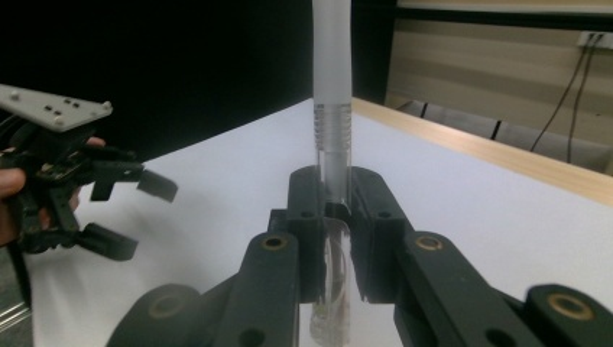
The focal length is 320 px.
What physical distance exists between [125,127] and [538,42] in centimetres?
147.8

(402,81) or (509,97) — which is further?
(402,81)

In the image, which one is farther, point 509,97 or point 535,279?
point 509,97

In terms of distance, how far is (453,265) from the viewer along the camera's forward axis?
6.1 centimetres

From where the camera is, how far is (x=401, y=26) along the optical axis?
1589 mm

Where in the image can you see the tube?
(333, 109)

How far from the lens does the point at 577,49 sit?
113.1cm

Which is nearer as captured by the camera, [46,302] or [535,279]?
[535,279]

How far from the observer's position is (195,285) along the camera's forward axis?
0.29 meters

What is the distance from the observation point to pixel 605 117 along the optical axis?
45.56 inches

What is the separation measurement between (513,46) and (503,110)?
0.884 ft

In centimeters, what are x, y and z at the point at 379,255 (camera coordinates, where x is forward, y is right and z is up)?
(7.5, 1.8, -2.0)

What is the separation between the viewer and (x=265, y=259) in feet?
0.21

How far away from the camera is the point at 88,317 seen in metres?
0.27

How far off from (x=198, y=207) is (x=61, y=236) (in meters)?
0.16

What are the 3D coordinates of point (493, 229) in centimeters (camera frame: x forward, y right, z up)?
(31.5, 18.9, -5.7)

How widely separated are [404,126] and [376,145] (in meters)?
0.12

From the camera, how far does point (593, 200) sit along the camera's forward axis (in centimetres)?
37.0
